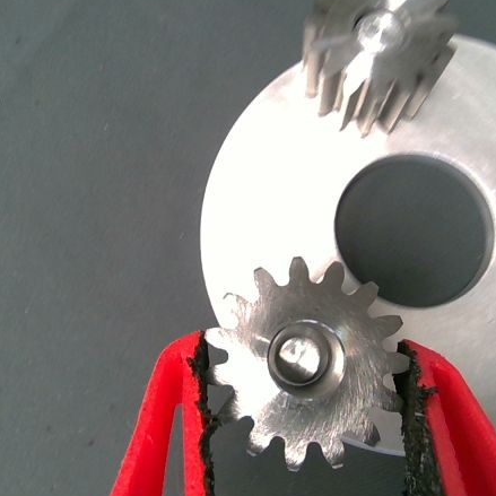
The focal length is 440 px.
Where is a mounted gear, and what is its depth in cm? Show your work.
Location: (307, 365)
Endpoints: (212, 371), (402, 355)
Apparent span = √((402 − 212)² + (371 − 355)²) = 191 px
Physical span ≈ 3.7 cm
Distance from the camera = focal length × physical span ÷ apparent span = 440 × 3.7 ÷ 191 = 8.5 cm
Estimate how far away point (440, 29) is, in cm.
11.2
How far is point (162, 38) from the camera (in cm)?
15.9
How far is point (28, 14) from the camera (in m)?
0.164
